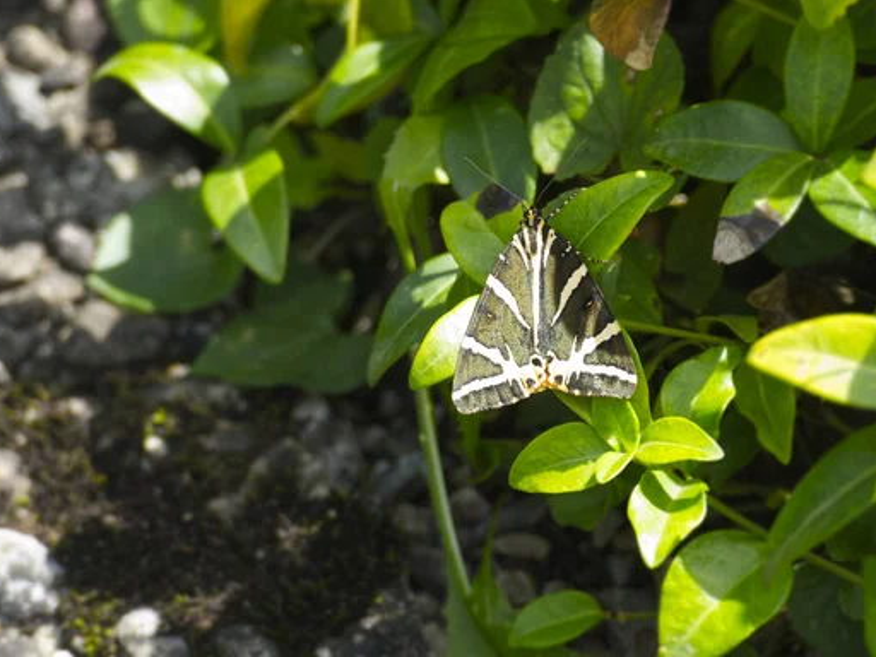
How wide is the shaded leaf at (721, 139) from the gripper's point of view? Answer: about 1 centimetre
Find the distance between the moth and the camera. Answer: about 27 centimetres
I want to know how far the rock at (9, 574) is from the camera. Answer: about 31 centimetres
